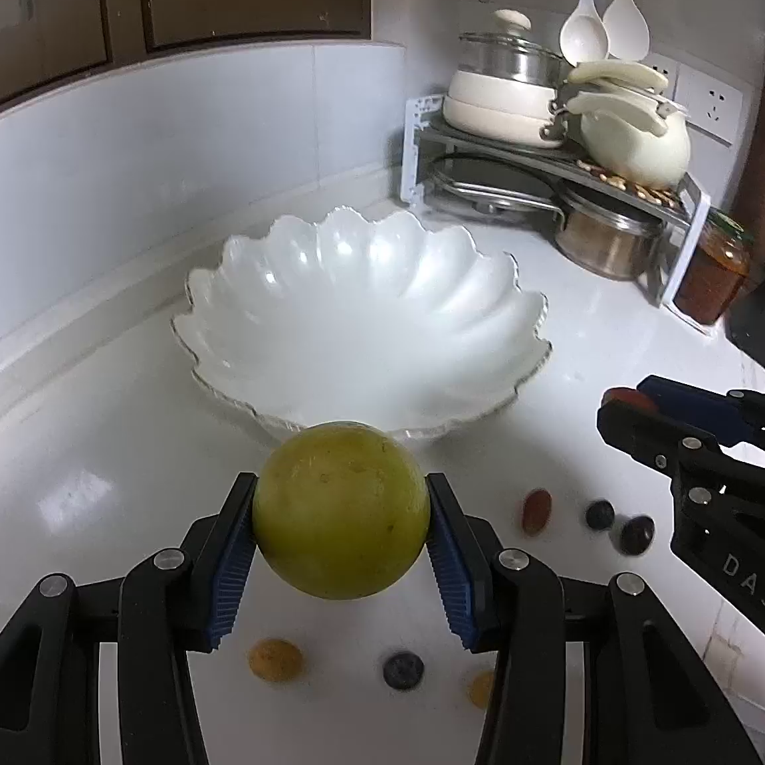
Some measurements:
For someone standing behind the camera and looking the same way, is the small reddish oval fruit at (x=538, y=503) to their left or right? Answer: right
Suppose the yellow-green fruit at (x=343, y=503) gets towed away from the small reddish oval fruit at (x=538, y=503). Which side of the yellow-green fruit at (x=343, y=503) is at the front, right or left? Answer: left
If the only one of the yellow-green fruit at (x=343, y=503) and the small reddish oval fruit at (x=538, y=503) left unmoved is the one nearest the lens, is the yellow-green fruit at (x=343, y=503) left unmoved? Answer: yes
